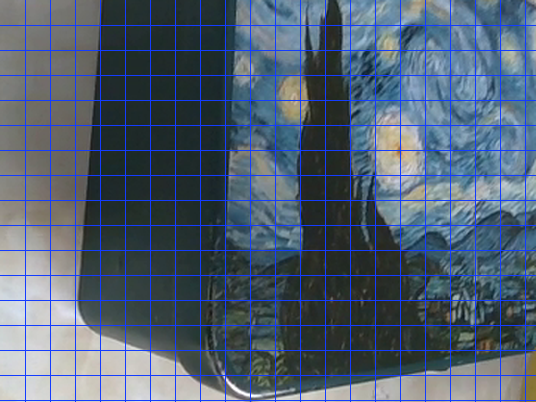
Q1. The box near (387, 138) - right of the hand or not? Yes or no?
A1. Yes.

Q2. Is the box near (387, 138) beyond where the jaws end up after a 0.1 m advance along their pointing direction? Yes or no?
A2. No.

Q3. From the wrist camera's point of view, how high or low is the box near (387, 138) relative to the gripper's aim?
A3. Up: 0.006 m.

